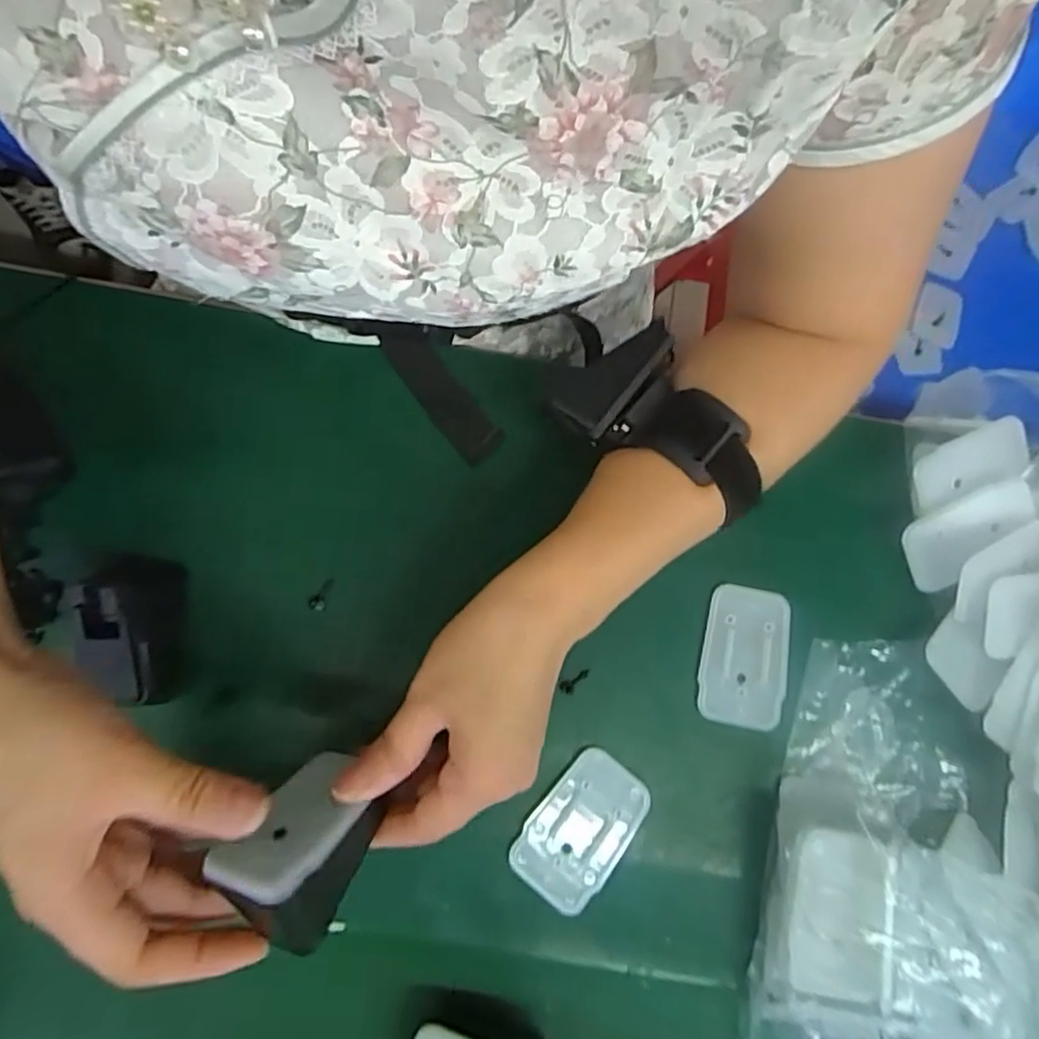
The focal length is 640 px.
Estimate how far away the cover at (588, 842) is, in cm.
31.3
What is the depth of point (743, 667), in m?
0.332
